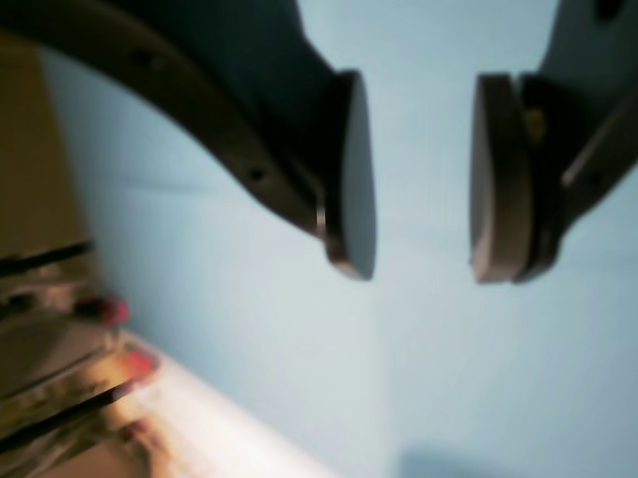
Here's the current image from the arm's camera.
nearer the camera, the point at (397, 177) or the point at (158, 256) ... The point at (397, 177).
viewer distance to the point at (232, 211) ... 45.4 centimeters.
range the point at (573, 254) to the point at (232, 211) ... 31.0 centimeters.
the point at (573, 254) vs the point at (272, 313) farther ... The point at (272, 313).
